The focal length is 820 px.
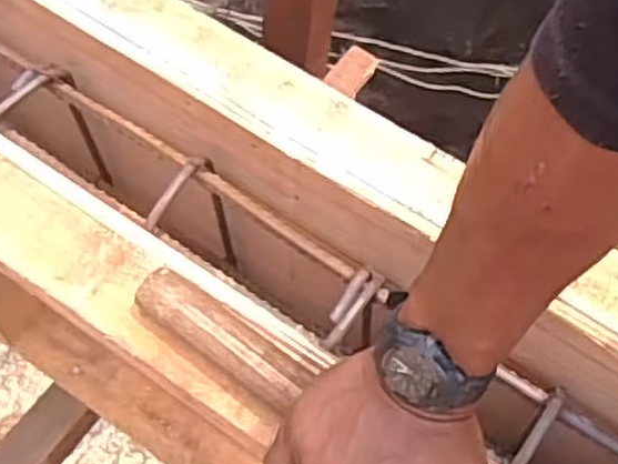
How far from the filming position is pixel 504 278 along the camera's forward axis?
354 millimetres

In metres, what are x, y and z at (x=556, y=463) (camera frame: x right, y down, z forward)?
(0.198, 0.185, 0.658)

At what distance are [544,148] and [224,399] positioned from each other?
0.26 m

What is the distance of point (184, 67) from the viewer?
0.59 meters

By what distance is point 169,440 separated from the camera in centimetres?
81.9

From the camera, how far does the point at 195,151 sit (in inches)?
25.10

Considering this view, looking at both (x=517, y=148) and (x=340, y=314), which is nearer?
(x=517, y=148)

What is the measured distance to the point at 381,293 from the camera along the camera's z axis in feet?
1.88

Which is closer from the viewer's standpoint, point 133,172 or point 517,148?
point 517,148

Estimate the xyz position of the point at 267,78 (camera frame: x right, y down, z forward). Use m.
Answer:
(-0.030, -0.110, 0.590)

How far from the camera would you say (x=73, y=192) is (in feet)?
1.77

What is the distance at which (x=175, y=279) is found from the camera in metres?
0.49

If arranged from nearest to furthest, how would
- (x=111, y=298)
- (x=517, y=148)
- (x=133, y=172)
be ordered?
(x=517, y=148), (x=111, y=298), (x=133, y=172)

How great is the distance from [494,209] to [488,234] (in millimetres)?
13

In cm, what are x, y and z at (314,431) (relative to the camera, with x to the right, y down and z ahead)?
(0.3, 10.4, 42.5)

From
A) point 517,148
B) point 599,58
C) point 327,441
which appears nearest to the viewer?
point 599,58

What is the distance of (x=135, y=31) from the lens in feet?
1.98

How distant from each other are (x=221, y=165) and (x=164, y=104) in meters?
0.06

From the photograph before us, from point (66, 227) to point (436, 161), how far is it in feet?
0.82

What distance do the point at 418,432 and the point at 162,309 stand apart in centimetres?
16.6

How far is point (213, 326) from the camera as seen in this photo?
1.566 feet

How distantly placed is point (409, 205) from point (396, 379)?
164 mm

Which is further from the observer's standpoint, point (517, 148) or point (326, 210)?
point (326, 210)
